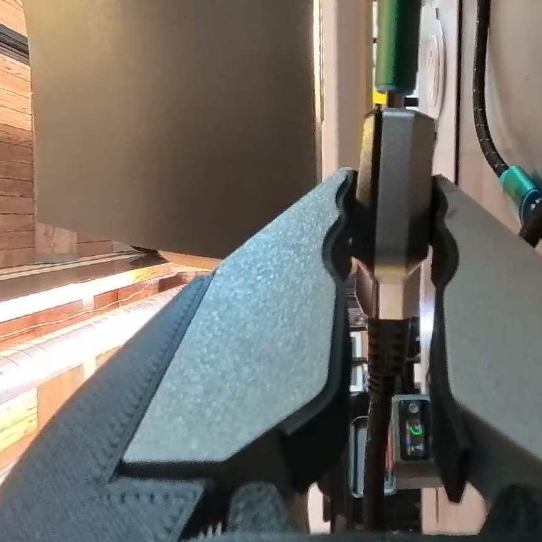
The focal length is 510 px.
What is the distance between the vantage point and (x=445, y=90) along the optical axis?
38.6 cm

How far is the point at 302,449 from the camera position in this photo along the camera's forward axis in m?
0.07

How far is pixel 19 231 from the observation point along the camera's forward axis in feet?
14.29

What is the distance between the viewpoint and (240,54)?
37.7cm
